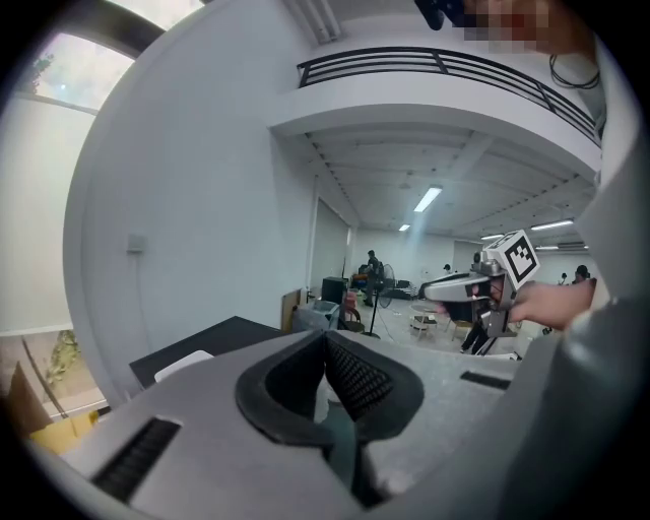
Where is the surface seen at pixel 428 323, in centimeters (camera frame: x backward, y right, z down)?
(-254.4, 212.4, 134.8)

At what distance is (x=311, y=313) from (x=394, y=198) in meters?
3.158

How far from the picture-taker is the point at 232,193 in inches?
39.45

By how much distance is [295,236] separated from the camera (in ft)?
6.374

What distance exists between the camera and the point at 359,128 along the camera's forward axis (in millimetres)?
1388

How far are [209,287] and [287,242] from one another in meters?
1.040

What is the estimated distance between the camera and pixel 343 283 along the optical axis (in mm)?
2775

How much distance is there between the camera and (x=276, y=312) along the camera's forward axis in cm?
170.3

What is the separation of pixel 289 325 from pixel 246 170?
1860 millimetres

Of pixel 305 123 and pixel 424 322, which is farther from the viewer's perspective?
pixel 424 322

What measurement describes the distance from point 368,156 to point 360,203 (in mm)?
2190

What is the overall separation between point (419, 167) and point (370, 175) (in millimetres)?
841

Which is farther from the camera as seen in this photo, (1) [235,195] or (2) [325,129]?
(2) [325,129]

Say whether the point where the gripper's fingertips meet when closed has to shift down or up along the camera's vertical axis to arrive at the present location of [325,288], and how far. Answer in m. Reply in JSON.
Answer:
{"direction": "down", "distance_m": 0.571}

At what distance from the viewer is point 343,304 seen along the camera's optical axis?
274.8 centimetres

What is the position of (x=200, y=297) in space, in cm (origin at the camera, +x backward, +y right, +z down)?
(-85.3, -80.6, 27.6)

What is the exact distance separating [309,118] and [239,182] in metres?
0.813

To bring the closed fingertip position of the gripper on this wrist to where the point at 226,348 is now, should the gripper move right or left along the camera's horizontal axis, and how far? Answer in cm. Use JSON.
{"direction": "left", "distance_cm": 40.2}

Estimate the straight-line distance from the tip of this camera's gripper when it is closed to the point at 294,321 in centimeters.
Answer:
208.3

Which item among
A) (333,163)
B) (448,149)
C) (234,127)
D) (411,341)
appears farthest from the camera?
(411,341)

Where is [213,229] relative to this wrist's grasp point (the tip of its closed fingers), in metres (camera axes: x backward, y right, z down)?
(-0.800, -0.736, -0.236)

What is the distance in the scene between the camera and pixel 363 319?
3.608 m

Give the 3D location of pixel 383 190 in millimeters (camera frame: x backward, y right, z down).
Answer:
(-2986, 1322, -1396)

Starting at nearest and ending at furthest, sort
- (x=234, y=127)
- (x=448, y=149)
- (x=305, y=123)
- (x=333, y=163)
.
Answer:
(x=234, y=127), (x=305, y=123), (x=448, y=149), (x=333, y=163)

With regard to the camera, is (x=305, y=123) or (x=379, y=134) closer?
(x=305, y=123)

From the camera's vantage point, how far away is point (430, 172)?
75.57 inches

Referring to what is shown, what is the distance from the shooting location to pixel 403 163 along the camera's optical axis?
1.879m
